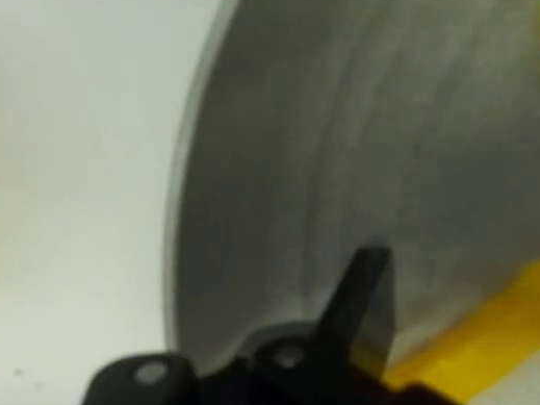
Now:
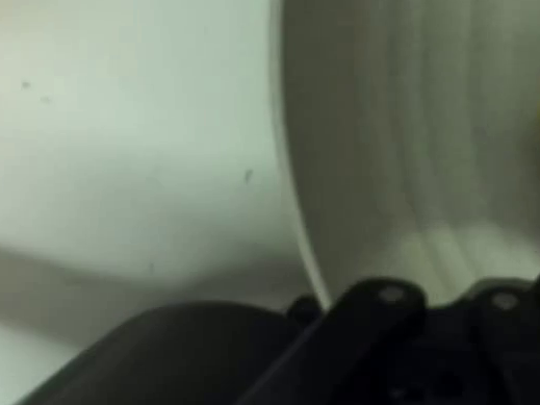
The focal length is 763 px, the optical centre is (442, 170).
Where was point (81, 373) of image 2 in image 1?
out of view
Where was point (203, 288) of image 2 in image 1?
out of view
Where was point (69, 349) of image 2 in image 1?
out of view
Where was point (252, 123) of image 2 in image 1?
out of view
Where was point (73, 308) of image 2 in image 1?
out of view
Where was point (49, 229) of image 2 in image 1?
out of view
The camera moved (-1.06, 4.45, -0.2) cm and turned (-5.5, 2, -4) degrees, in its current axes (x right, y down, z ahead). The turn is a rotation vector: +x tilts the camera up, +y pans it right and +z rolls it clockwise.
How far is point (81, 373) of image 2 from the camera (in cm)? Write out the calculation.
Match in image 1: out of view, so can't triangulate
Depth ≈ 15.9 cm
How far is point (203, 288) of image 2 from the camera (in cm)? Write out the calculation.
Match in image 1: out of view, so can't triangulate
Depth ≈ 19.7 cm
